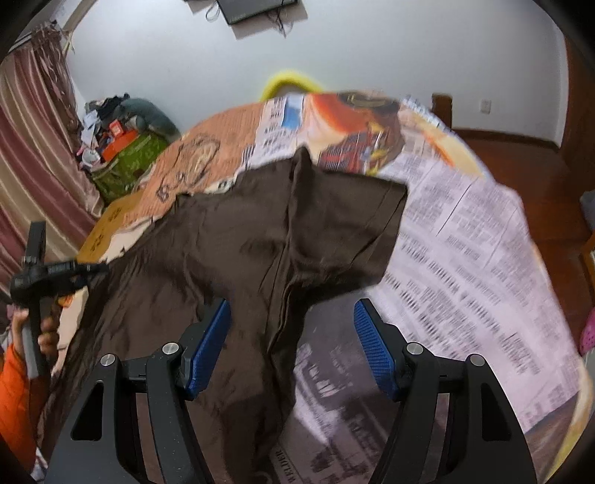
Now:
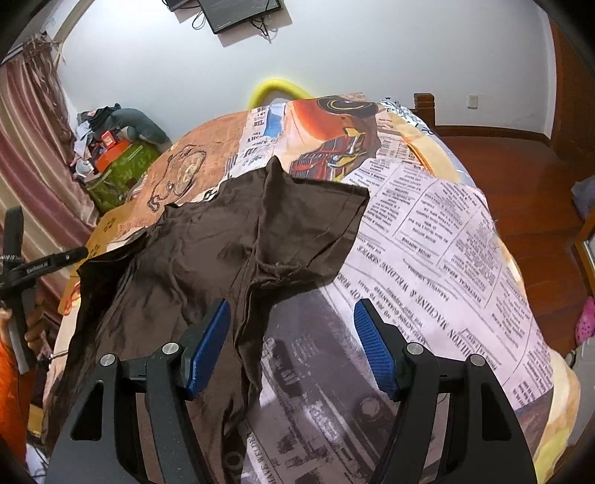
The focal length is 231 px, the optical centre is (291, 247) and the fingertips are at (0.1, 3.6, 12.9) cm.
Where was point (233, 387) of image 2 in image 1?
[264, 401]
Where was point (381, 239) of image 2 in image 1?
[426, 238]
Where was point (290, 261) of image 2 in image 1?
[332, 259]
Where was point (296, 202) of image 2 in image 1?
[328, 195]
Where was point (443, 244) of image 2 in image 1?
[489, 246]
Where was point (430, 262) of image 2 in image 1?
[477, 264]
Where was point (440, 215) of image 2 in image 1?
[483, 216]
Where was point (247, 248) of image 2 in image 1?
[279, 242]
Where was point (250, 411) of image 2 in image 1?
[284, 428]
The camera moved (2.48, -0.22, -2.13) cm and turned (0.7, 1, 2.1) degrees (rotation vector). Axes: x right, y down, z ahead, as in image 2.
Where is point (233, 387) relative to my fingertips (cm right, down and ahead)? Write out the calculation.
Same point in image 1: (264, 401)
Lens distortion: too large to triangulate
Depth ≈ 14.2 cm
Right of the camera ≈ -4.2 cm
Down from the camera ≈ 10.2 cm
Offset = (right, down, depth) − fingertips = (-4.2, 10.2, 14.2) − (0.1, 3.6, 12.9) = (-4.3, 6.6, 1.3) cm
Between the fingers? no
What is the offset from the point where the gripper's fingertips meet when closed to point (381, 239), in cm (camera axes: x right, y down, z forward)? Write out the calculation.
Same point in image 1: (426, 238)
Lens distortion: too large to triangulate
Depth ≈ 17.0 cm
Right of the camera ≈ 7.1 cm
Down from the camera ≈ -0.6 cm
Offset = (right, down, depth) − fingertips = (7.1, -0.6, 17.0) − (0.1, 3.6, 12.9) = (7.0, -4.2, 4.1) cm
Between the fingers? no
